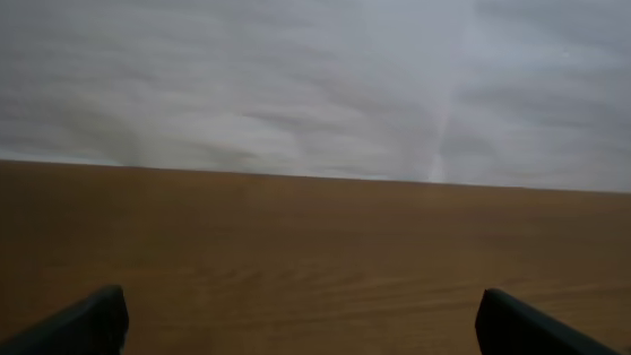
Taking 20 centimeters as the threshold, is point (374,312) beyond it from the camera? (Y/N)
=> Y
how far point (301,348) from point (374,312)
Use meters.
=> 0.091
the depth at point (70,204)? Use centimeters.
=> 51.5
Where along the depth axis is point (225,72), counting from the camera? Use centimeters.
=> 58.5
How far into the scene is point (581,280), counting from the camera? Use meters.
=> 0.464
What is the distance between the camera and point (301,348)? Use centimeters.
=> 33.3
